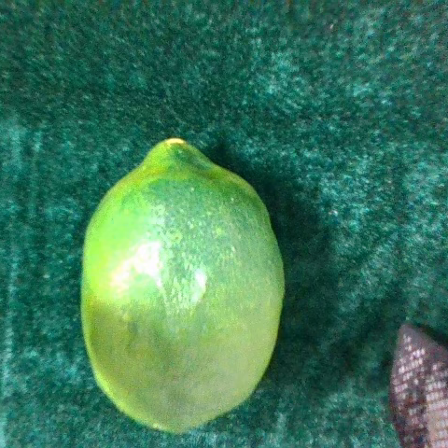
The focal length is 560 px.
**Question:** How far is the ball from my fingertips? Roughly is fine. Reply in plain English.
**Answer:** Approximately 30 mm.

